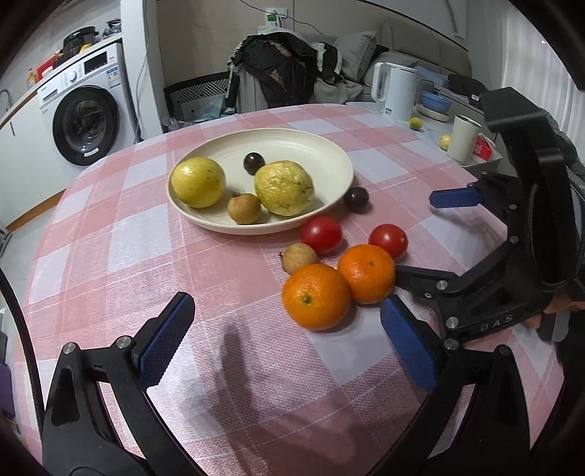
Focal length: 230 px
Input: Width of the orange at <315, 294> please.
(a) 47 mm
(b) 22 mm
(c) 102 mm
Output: (a)
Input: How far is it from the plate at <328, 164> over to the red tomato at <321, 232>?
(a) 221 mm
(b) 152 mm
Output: (b)
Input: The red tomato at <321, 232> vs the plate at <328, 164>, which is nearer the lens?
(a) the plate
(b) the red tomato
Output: (b)
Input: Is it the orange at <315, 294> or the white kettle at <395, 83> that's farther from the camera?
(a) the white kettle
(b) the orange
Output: (a)
